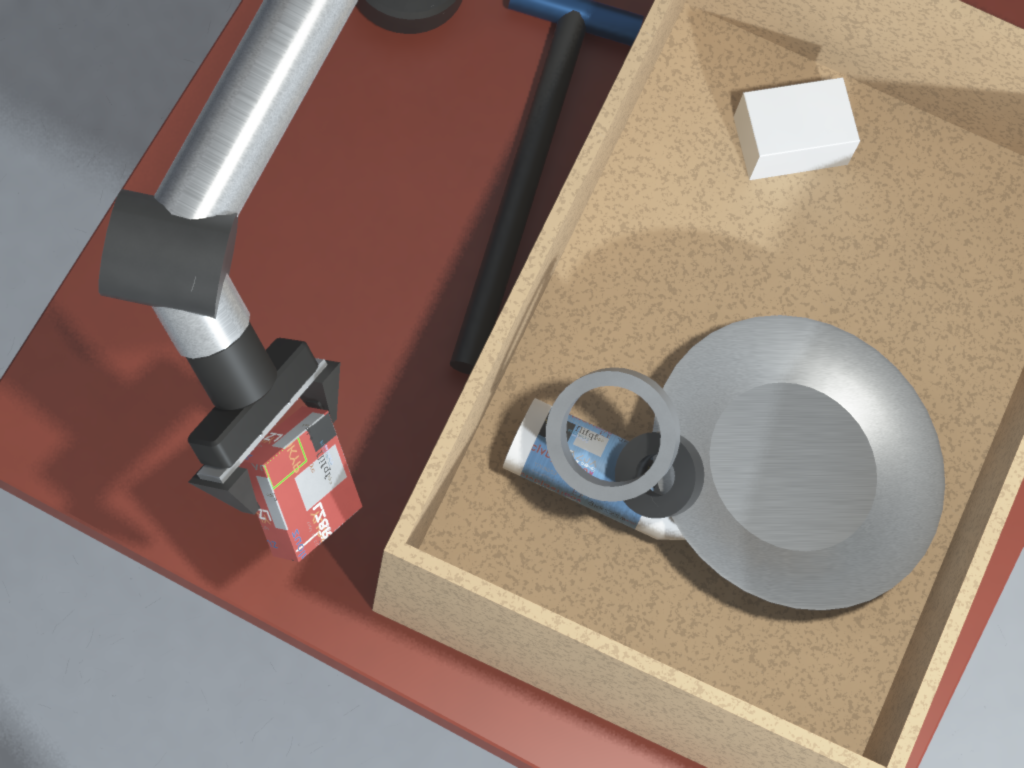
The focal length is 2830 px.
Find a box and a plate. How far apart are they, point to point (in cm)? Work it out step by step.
Box: at (301, 483), depth: about 203.8 cm
Plate: at (805, 462), depth: about 221.1 cm
Gap across the image: about 38.1 cm
Depth gap = 221.1 - 203.8 = 17.3 cm
Straight-line distance = sqrt(gap across the image^2 + depth gap^2) = sqrt(38.1^2 + 17.3^2) = 41.8 cm
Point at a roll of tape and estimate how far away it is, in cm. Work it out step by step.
Pixel: (571, 465)
Edges: (559, 474), (666, 394)
Size in pixels = sqrt((666 - 559)^2 + (474 - 394)^2) = 134 px
Real size: about 10.2 cm
Depth = focal length * real size / size in pixels = 2830 * 10.2 / 134 = 215.4 cm
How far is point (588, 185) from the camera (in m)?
2.217
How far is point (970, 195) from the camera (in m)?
2.341
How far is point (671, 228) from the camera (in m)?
2.306
